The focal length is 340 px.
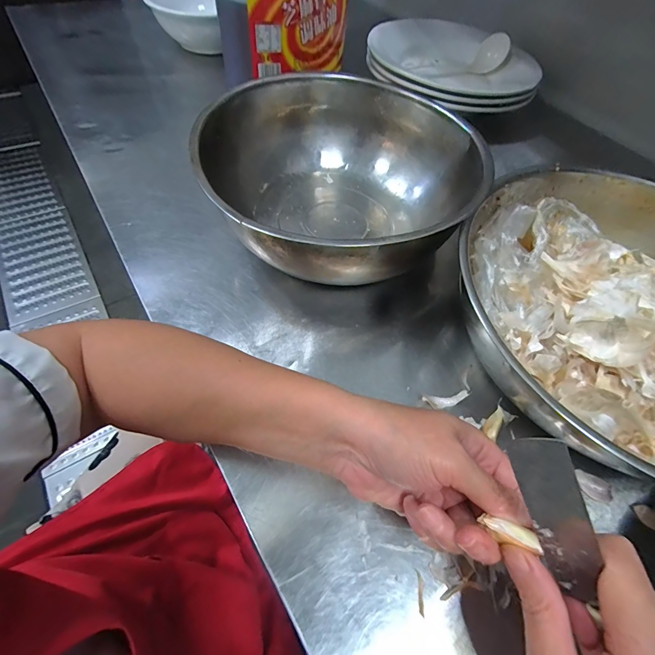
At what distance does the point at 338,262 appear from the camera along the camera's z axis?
0.292 metres

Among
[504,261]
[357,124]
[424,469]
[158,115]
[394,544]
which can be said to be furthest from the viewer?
[158,115]

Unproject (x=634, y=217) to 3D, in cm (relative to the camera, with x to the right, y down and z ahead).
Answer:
(34.3, -12.2, 38.3)

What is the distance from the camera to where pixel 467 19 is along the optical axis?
2.720 feet

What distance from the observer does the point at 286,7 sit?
1.412ft

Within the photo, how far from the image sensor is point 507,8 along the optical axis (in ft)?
2.555

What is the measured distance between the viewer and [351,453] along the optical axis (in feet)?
0.680

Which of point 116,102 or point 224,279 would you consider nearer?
point 224,279

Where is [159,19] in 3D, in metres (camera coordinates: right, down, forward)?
(-0.308, -0.564, 0.628)

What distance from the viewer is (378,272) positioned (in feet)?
1.053

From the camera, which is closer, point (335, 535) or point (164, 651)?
point (335, 535)

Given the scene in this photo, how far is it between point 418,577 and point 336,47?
65.0cm

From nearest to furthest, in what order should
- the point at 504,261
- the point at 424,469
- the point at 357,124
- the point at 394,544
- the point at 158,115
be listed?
the point at 424,469
the point at 394,544
the point at 504,261
the point at 357,124
the point at 158,115

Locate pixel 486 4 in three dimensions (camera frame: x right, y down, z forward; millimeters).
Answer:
(367, -745, 792)

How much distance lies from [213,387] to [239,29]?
21.20 inches

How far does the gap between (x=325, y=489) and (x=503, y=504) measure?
0.125 metres

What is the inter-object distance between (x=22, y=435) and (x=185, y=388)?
0.289 feet

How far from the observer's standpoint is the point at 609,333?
0.255 m

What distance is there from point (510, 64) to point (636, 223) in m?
0.436

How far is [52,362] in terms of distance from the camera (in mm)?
219

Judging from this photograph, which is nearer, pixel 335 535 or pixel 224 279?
pixel 335 535

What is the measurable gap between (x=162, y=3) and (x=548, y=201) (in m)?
0.744

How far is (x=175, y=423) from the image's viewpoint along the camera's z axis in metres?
0.238
